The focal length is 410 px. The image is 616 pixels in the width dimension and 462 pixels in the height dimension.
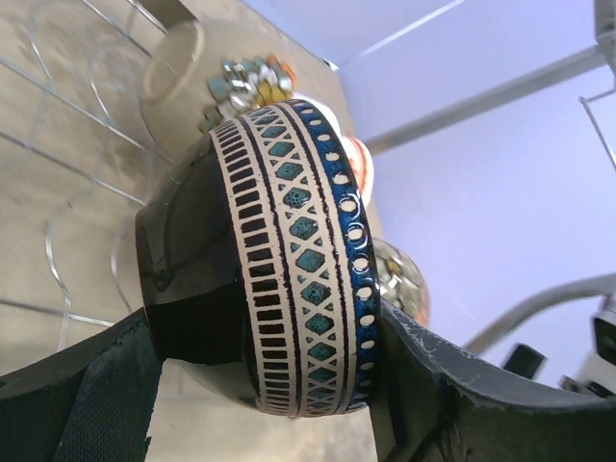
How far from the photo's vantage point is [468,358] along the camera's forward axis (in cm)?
9.2

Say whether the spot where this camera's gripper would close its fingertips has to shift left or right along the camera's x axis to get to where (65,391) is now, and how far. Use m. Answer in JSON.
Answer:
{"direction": "left", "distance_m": 0.034}

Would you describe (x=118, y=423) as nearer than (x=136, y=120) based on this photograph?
Yes

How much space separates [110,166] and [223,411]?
0.213 metres

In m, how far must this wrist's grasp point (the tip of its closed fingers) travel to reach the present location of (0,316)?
0.171

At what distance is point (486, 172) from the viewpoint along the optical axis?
0.738 m

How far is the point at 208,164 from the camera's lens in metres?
0.113

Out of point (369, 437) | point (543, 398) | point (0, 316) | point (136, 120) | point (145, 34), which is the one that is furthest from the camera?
point (369, 437)

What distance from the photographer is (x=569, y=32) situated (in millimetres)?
681

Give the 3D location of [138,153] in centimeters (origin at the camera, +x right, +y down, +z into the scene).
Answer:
(-14.0, -6.4, 33.4)

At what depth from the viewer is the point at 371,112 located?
33.23 inches

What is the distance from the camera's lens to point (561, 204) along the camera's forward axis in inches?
26.87

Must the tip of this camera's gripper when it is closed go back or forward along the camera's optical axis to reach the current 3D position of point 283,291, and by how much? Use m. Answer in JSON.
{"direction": "back", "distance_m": 0.049}

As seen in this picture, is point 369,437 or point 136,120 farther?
point 369,437

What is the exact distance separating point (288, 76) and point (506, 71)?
60.4 centimetres

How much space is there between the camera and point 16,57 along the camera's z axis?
26.7cm

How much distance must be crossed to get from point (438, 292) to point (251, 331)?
2.382ft

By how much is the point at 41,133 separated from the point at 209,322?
0.784 ft

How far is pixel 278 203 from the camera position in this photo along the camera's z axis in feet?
0.333

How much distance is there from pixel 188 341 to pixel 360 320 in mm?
47

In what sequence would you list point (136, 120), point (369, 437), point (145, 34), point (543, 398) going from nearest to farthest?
point (543, 398)
point (136, 120)
point (145, 34)
point (369, 437)

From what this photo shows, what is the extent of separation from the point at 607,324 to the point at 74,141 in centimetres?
37.9

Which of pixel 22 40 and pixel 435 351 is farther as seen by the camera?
pixel 22 40

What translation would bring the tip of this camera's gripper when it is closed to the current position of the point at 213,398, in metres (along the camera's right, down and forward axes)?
(-0.063, 0.108, 0.178)

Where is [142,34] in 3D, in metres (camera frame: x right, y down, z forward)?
(-0.154, -0.184, 0.380)

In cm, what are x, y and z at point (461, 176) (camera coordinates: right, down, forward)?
(27.7, -9.9, 75.8)

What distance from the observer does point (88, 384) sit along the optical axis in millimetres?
85
